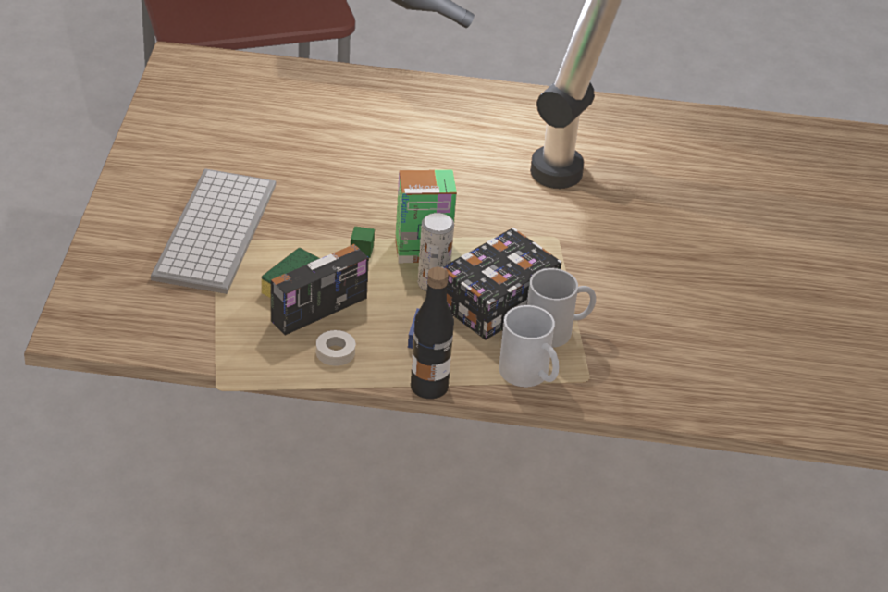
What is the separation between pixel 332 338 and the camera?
2.891 m

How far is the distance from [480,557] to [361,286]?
762 mm

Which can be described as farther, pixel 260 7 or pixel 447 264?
pixel 260 7

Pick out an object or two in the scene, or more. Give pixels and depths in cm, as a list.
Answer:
- box (319,289): 290.1 cm

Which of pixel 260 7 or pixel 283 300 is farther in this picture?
pixel 260 7

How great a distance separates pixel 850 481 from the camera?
3.698 m

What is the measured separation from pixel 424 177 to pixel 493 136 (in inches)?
15.28

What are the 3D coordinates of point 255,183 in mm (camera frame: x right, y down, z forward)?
(-329, -196, 3179)

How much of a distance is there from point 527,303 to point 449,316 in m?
0.219

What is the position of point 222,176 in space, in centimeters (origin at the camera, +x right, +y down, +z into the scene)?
(-38.8, -21.0, 318.9)

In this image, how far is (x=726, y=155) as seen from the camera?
11.011 ft

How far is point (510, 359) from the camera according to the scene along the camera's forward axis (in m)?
2.833

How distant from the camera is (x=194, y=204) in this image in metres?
3.124

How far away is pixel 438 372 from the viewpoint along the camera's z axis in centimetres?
278.9

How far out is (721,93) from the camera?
4.721 metres

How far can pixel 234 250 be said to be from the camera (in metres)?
3.039

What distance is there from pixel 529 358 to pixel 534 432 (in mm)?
950

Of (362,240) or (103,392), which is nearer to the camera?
(362,240)
